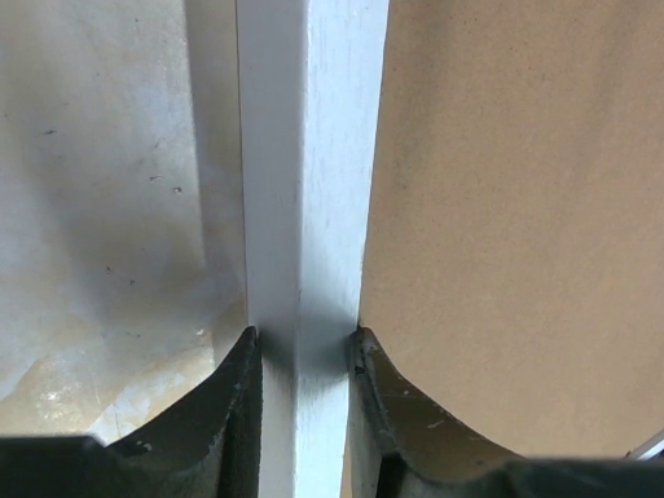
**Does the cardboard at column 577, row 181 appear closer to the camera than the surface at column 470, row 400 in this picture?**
yes

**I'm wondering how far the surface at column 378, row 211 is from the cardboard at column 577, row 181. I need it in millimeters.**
77 mm

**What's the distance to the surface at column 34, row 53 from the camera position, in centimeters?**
9.2 cm

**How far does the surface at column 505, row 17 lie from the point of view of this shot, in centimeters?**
12.9 cm

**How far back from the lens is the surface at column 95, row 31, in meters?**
0.096 m

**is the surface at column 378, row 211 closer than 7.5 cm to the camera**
no

